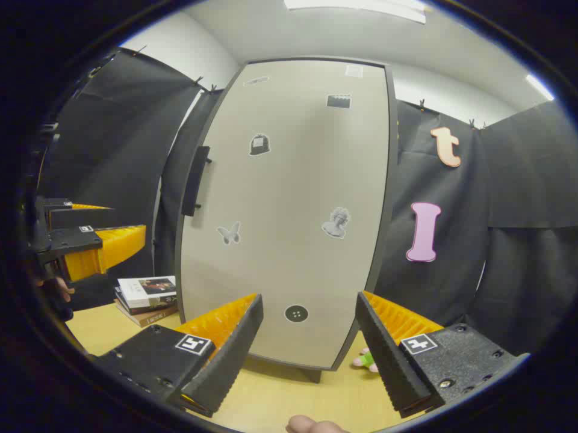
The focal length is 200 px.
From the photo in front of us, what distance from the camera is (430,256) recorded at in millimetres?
725

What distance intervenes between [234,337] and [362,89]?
472 millimetres

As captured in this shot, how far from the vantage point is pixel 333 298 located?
287 millimetres

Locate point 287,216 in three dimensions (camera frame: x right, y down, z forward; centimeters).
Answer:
(-0.2, -0.1, 30.8)

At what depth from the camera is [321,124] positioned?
308 mm

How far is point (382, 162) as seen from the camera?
0.940 feet

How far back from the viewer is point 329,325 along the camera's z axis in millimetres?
285

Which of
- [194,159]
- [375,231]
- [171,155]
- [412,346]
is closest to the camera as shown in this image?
[412,346]

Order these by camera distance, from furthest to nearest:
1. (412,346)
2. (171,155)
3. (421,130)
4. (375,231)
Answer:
(171,155), (421,130), (375,231), (412,346)

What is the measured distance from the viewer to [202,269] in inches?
13.08

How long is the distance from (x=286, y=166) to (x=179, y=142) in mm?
1030

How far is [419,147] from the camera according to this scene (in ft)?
2.621

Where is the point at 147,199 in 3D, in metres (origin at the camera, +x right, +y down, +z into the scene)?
(-0.782, -0.106, 0.850)

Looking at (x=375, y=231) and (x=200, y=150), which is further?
(x=200, y=150)

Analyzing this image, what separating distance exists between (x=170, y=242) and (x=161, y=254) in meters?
0.126

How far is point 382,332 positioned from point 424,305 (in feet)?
3.218

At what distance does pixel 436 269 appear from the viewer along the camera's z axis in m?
0.707

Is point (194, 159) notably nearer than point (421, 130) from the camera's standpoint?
Yes

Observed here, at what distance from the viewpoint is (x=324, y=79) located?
31.7cm

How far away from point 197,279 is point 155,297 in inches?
12.87

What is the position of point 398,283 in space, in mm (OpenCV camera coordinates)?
(510, 359, 753)

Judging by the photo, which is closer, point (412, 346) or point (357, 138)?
point (412, 346)

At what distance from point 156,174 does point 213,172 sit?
2.746 feet
